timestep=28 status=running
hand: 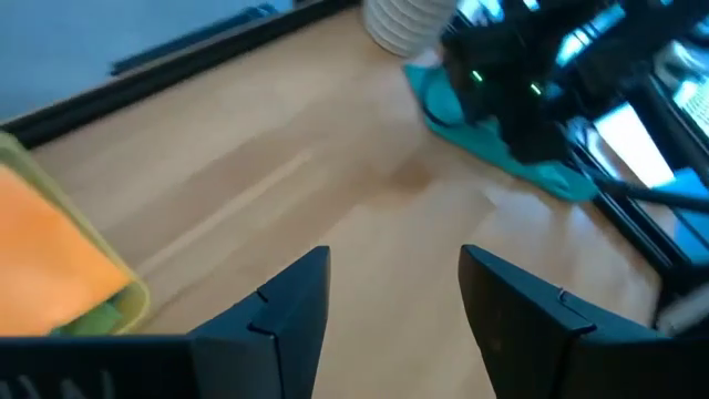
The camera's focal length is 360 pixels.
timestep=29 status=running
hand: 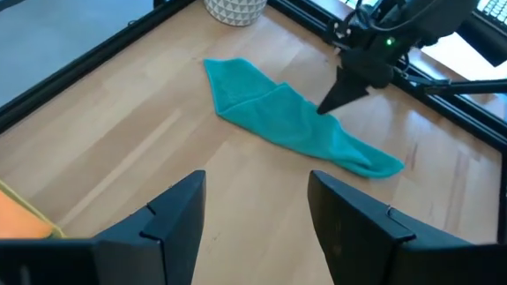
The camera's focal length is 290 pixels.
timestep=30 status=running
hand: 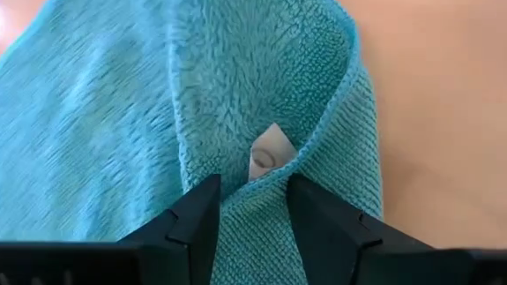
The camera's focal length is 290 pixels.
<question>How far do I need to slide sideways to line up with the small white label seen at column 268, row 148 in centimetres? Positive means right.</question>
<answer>0.5</answer>
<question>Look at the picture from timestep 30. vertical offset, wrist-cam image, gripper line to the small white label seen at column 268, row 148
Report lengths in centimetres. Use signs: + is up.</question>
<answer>1.3</answer>
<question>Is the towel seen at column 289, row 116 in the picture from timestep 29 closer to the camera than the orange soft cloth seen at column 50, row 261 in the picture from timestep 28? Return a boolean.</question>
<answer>False</answer>
